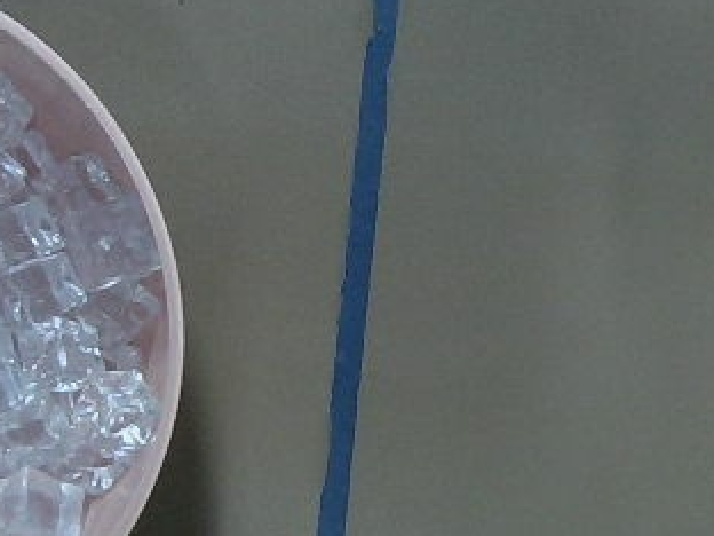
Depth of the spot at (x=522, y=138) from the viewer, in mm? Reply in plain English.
The spot at (x=522, y=138) sits 378 mm from the camera.
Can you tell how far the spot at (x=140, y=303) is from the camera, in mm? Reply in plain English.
Measured from the camera, the spot at (x=140, y=303) is 330 mm away.
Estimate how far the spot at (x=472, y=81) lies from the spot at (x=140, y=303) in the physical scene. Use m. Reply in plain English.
The direct distance between the spot at (x=140, y=303) and the spot at (x=472, y=81) works out to 0.141 m.
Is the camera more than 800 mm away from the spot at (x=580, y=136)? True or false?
False
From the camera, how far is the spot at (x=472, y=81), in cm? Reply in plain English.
The camera is separated from the spot at (x=472, y=81) by 37.8 cm.
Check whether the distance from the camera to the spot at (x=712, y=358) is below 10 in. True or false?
False
